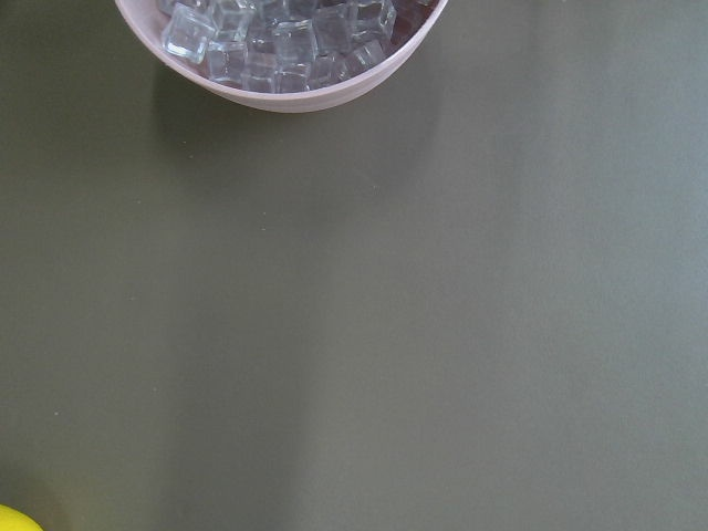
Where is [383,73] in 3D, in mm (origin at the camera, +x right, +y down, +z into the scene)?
(15, -103, 276)

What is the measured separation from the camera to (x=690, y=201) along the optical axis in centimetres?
34.6

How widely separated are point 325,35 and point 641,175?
0.230 meters

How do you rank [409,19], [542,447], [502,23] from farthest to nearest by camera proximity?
[502,23] → [542,447] → [409,19]

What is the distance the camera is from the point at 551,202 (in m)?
0.350

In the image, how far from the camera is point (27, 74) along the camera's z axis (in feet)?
1.218

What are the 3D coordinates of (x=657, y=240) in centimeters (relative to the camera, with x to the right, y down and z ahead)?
(20.4, -1.6, 34.5)

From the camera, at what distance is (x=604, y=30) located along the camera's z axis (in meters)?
0.357

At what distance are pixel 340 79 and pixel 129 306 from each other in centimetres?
21.0

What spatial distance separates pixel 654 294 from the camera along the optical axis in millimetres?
343

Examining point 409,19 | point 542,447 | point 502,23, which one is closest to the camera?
point 409,19

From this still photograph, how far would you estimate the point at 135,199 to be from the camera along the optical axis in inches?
14.23

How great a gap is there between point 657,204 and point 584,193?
0.162ft

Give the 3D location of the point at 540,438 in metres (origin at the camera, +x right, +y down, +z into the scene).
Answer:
(0.123, 0.116, 0.339)

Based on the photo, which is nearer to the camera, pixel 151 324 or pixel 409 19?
pixel 409 19

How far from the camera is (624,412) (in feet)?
1.108

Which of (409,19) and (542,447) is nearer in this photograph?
(409,19)

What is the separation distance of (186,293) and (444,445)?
0.203 metres

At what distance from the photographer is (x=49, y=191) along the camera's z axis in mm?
364

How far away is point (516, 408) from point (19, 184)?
0.381m

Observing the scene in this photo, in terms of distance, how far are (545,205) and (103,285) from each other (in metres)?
0.312

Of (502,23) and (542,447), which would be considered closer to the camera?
(542,447)

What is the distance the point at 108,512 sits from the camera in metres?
0.347
